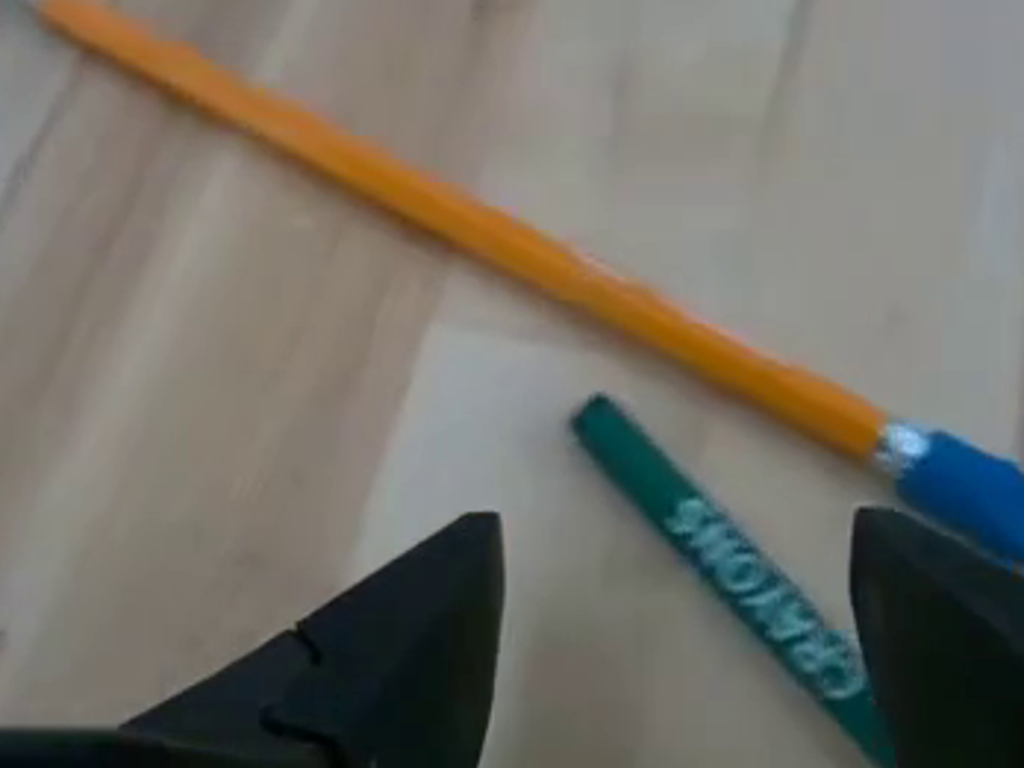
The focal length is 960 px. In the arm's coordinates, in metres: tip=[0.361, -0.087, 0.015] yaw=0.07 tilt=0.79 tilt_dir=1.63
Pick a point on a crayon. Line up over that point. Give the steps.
Crayon: pixel (734, 584)
Where the gripper would land: (669, 600)
Gap right in the image ~ 0.008 m
Gap up in the image ~ 0.000 m
Image right, in the arm's axes = (cos(yaw), sin(yaw)) = (cos(0.07), sin(0.07)) = (0.998, 0.070)
Image up, in the arm's axes = (-sin(yaw), cos(yaw)) = (-0.070, 0.998)
Move = gap right * image right + gap up * image up = 0.008 * (0.998, 0.070) + 0.000 * (-0.070, 0.998) = (0.008, 0.001) m
Goal = tip + move = (0.361, -0.087) + (0.008, 0.001) = (0.369, -0.086) m
Distance to move = sqrt(0.008**2 + 0.001**2) = 0.008 m
Already lined up (within 0.02 m)? 0.008 < 0.02, so yes
